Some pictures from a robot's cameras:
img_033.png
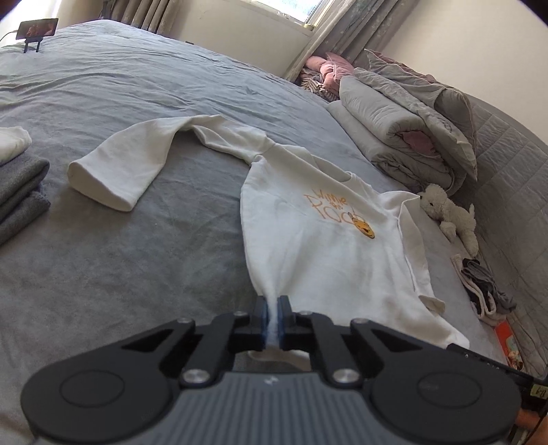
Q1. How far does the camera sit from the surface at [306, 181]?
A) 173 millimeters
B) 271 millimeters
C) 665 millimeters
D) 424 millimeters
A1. D)

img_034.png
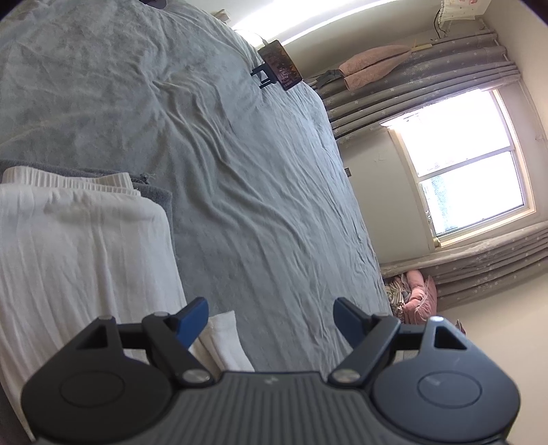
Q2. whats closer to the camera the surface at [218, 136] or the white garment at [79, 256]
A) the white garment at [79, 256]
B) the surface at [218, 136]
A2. A)

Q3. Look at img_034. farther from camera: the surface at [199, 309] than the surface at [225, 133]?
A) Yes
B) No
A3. B)

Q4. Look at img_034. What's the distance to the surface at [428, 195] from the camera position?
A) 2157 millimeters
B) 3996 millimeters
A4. A)

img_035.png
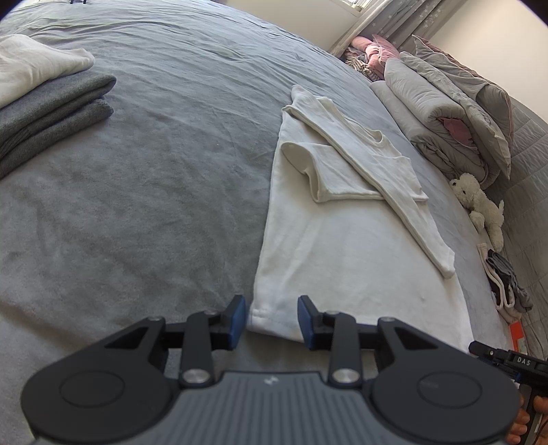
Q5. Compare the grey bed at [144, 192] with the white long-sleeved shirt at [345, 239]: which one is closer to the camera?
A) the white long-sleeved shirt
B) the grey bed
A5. B)

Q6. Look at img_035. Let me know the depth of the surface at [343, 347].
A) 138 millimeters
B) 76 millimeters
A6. B)

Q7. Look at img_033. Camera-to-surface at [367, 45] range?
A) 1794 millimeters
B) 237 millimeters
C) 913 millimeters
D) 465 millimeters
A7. A)

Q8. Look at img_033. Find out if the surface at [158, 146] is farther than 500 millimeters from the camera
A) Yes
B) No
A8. B)

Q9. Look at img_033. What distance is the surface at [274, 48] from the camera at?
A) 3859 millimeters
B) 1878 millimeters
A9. B)

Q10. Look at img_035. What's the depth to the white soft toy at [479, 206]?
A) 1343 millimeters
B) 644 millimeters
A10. B)

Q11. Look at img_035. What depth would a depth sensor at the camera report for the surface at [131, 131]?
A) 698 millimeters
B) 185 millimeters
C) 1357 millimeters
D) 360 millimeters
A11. B)

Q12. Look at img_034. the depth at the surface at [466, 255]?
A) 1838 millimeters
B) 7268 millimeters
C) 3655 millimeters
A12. A)

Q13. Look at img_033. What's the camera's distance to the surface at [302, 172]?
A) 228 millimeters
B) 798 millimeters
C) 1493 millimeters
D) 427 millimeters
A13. D)

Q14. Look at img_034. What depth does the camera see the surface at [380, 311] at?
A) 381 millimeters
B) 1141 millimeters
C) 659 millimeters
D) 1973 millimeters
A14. B)

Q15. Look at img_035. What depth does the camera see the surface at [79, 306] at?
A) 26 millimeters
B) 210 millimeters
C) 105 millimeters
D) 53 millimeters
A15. C)

